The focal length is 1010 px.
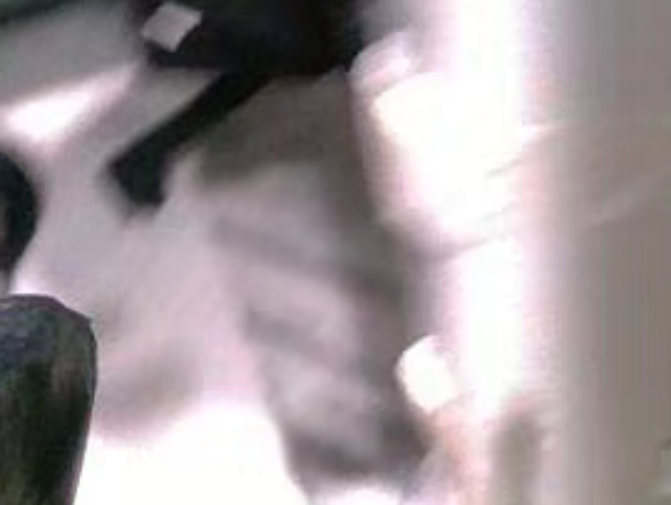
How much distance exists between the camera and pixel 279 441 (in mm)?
900

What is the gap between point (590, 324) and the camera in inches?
10.05

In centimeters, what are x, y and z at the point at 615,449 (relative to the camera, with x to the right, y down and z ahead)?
(8.8, 6.2, 31.3)

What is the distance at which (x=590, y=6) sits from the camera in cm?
17.7

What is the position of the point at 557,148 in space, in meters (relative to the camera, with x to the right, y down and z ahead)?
(0.045, -0.021, 0.202)

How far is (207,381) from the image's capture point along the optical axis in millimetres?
951

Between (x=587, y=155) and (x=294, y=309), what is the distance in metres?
0.788

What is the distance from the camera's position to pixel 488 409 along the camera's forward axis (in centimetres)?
28.4

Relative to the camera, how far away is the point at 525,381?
273 mm

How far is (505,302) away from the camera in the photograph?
0.790 ft

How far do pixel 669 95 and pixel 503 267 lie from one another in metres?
0.055

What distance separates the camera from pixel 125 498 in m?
0.890

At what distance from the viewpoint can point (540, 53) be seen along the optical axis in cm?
18.3

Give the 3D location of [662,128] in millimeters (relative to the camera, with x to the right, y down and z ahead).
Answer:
(66, -25, 203)
